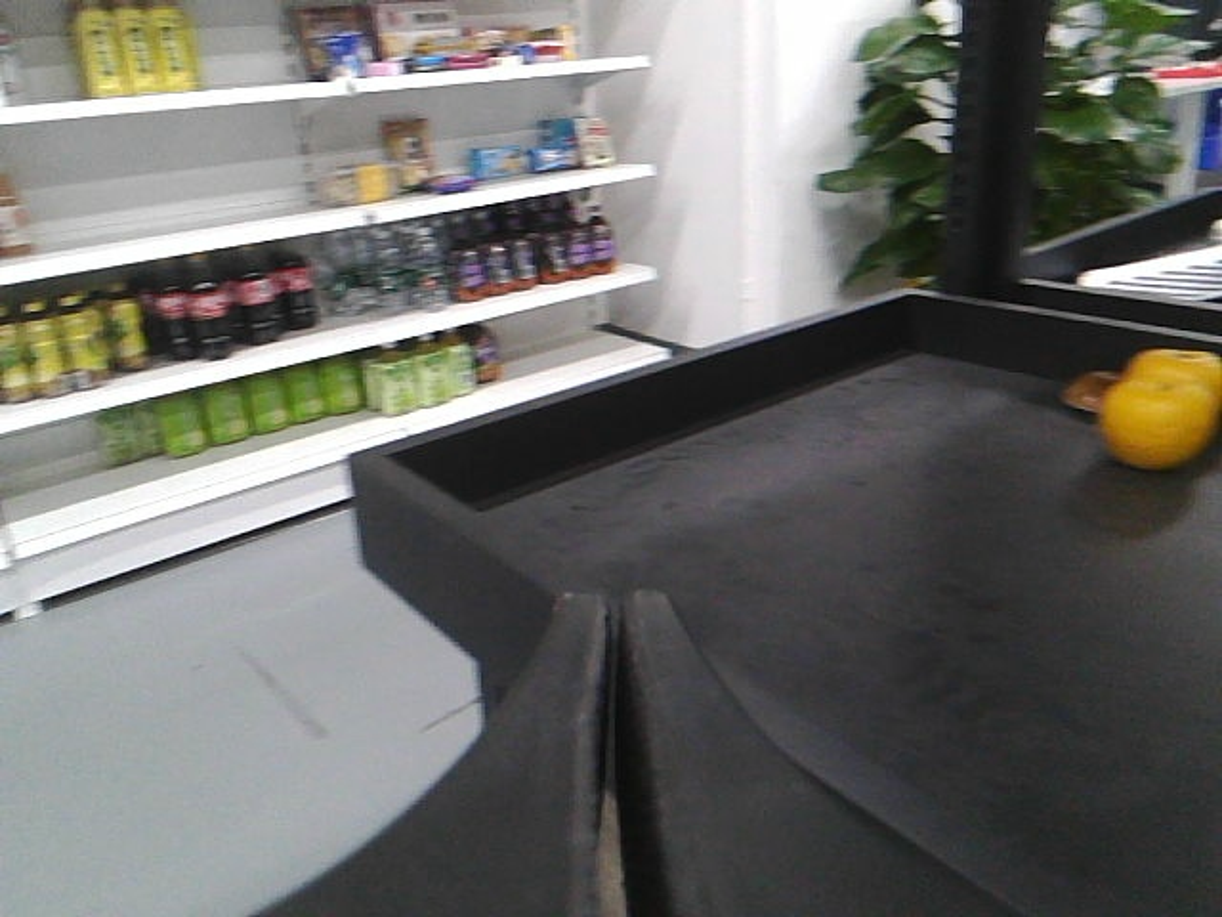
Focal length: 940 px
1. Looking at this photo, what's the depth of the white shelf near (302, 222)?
Roughly 232.3 cm
